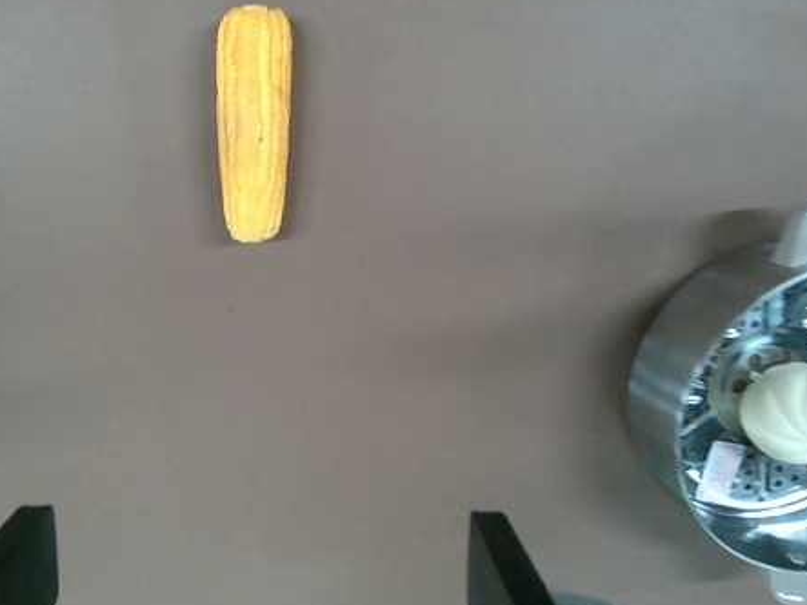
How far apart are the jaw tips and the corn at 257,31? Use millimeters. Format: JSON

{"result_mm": 351}

